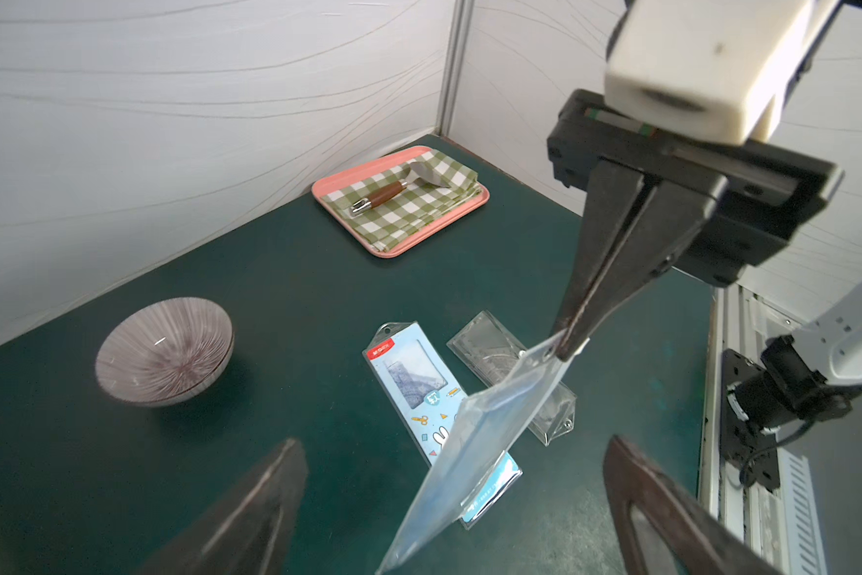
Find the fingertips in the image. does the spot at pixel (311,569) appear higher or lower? lower
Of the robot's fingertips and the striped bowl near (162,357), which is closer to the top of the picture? the striped bowl near (162,357)
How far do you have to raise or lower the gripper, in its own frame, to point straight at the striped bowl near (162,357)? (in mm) 150 millimeters down
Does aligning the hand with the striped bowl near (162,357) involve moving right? no
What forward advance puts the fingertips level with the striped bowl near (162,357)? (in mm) 215 millimeters
